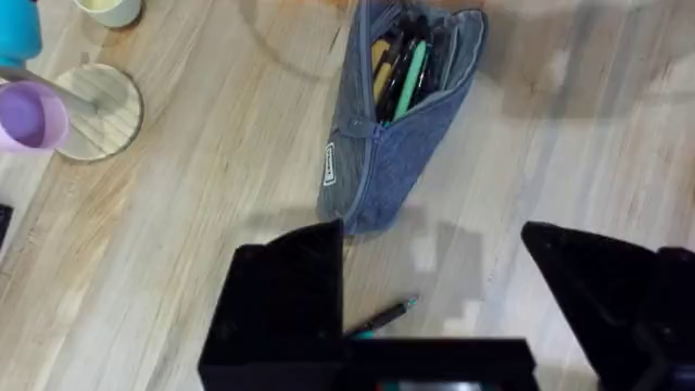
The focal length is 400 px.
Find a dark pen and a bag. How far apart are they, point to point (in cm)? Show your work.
Dark pen: pixel (386, 316), depth ≈ 37.6 cm
Bag: pixel (396, 130), depth ≈ 32.4 cm
Gap across the image ≈ 16.7 cm
Depth gap = 37.6 - 32.4 = 5.2 cm
Straight-line distance = √(gap across the image² + depth gap²) = √(16.7² + 5.2²) = 17.5 cm
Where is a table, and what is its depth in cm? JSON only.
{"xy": [197, 206], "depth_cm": 39.7}
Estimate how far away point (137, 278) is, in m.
0.389
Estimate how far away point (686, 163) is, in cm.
40.0
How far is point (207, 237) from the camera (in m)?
0.393
